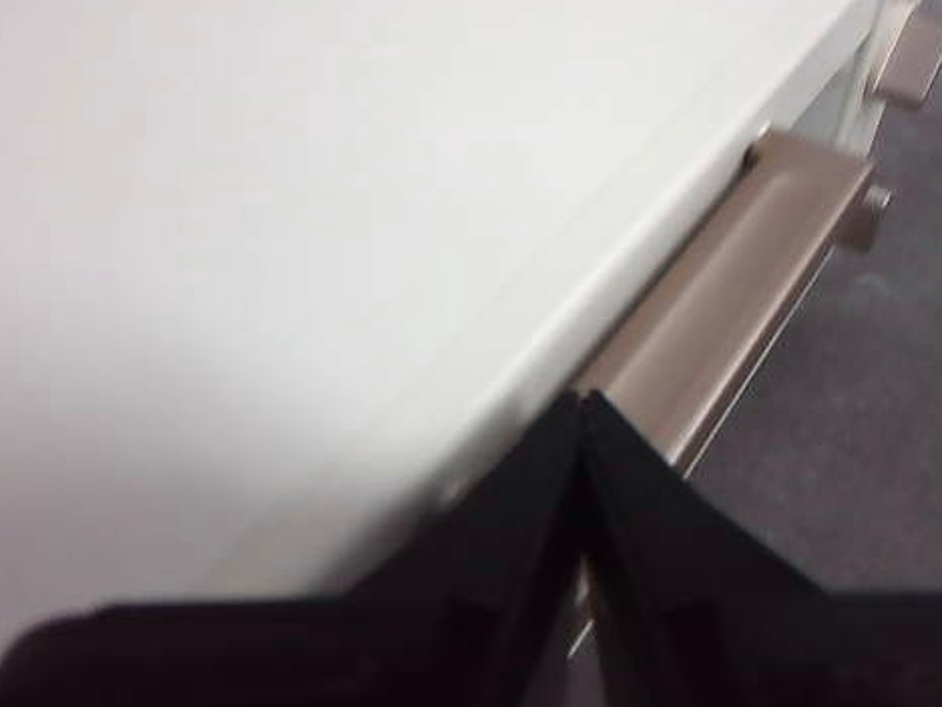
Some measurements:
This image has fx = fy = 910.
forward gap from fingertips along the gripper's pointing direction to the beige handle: 5.9 cm.
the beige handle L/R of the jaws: Right.
